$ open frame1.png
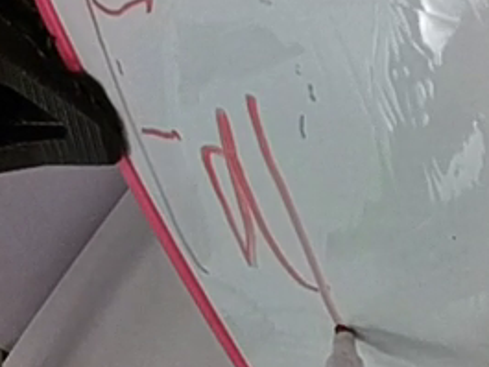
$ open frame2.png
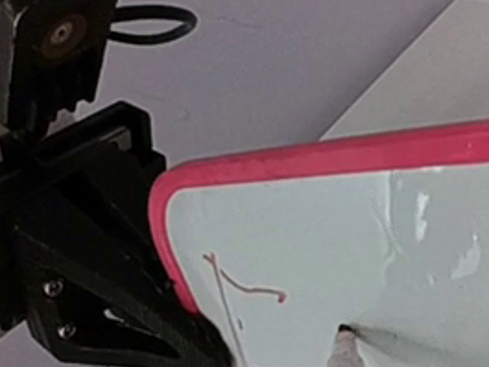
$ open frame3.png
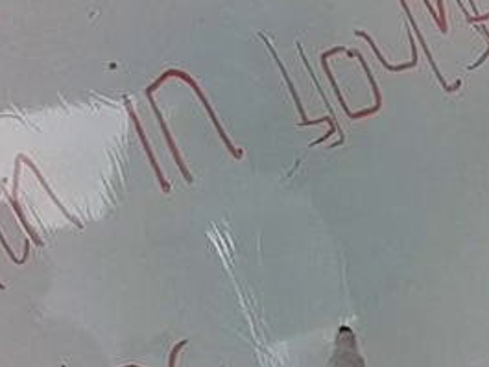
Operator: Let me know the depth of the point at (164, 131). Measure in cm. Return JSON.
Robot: {"answer_cm": 24.9}
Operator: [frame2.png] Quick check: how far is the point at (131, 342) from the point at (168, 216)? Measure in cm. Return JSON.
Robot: {"answer_cm": 6.2}
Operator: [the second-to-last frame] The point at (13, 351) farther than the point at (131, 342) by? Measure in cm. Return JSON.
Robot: {"answer_cm": 41.2}
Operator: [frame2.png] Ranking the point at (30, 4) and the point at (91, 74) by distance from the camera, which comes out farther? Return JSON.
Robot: {"answer": "point at (91, 74)"}
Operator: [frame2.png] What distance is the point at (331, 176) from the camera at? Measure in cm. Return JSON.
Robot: {"answer_cm": 12.2}
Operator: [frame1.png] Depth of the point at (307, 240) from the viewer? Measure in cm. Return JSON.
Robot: {"answer_cm": 13.1}
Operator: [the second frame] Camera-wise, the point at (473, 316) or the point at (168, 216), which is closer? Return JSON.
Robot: {"answer": "point at (473, 316)"}
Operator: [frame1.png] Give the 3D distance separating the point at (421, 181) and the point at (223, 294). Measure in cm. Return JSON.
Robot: {"answer_cm": 8.5}
